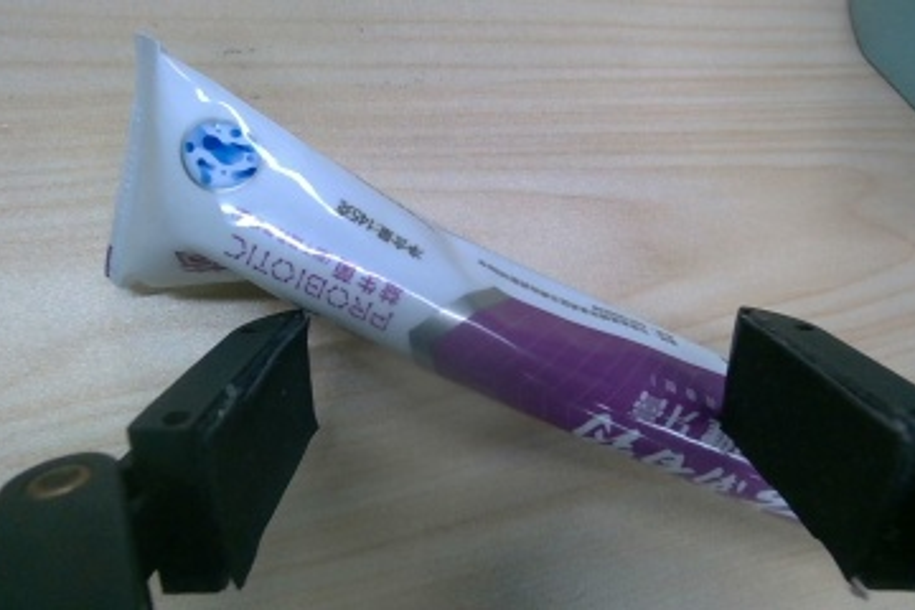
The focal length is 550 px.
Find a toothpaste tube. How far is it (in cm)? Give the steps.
Pixel: (242, 209)
Edges: (127, 157), (731, 494)
Size in pixels = sqrt((731 - 127)^2 + (494 - 157)^2) = 692 px
Actual size: about 11.8 cm
Distance from the camera = focal length * actual size / size in pixels = 550 * 11.8 / 692 = 9.4 cm
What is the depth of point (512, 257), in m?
0.132
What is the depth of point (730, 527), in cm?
13.7
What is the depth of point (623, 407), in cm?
9.9
